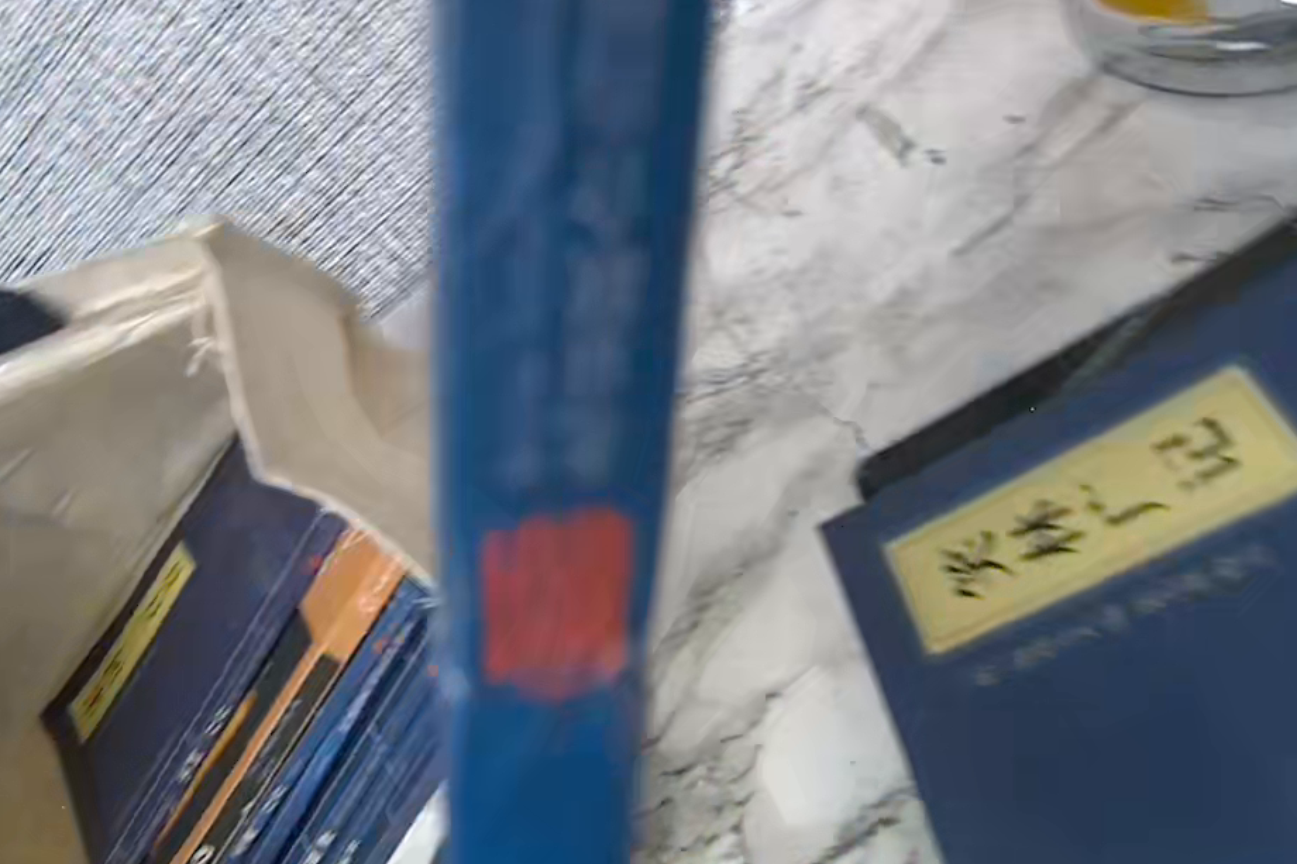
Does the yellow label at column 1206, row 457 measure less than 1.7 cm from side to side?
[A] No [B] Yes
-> A
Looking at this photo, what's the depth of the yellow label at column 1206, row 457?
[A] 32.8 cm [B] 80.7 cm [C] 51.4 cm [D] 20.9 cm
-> D
